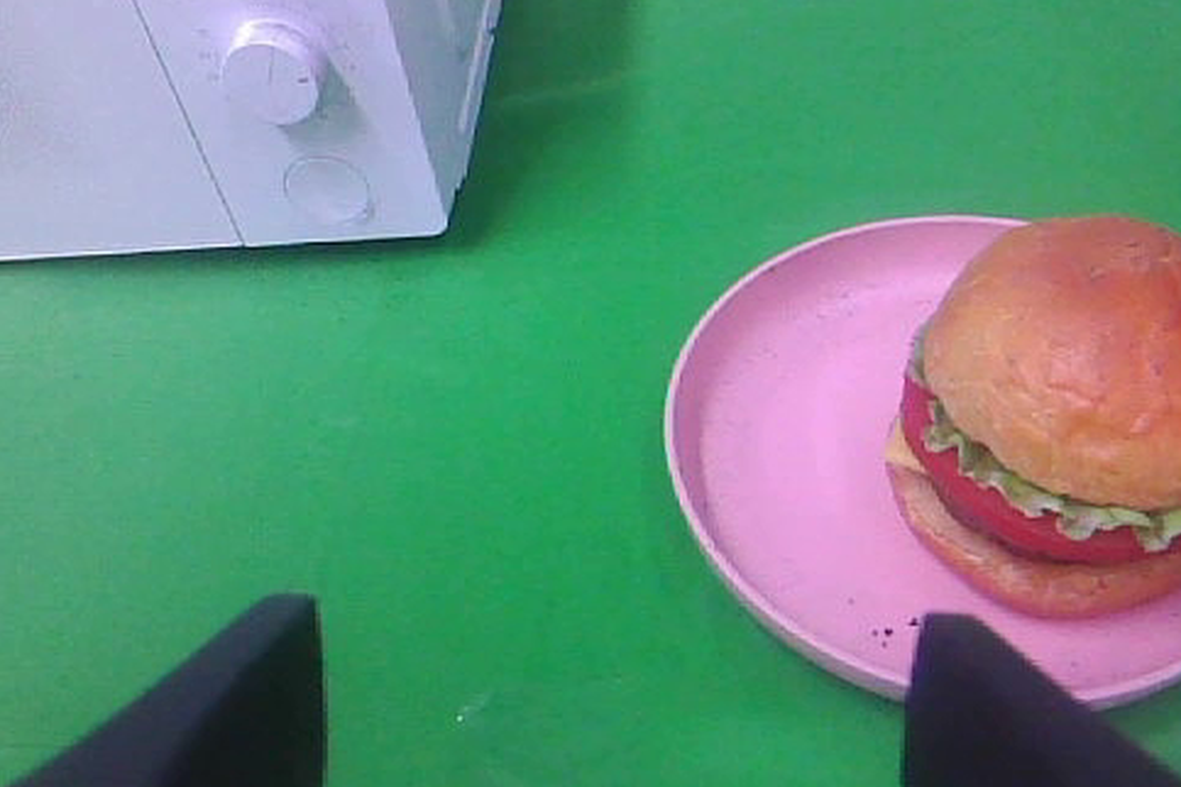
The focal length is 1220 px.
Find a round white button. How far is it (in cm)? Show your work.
Location: (331, 191)
Opposite edges: (284, 190), (367, 190)
Apparent size = 367 - 284 = 83 px
Physical size ≈ 3.4 cm
Depth = focal length × physical size / apparent size = 1220 × 3.4 / 83 = 50.0 cm
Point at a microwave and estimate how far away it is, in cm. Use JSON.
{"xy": [123, 40], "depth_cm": 46.1}
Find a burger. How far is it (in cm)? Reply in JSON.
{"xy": [1101, 404], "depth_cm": 33.3}
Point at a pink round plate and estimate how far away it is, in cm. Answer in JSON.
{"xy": [786, 375], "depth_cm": 46.4}
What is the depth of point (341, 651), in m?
0.419
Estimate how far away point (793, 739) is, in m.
0.380
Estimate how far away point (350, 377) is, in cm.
50.2
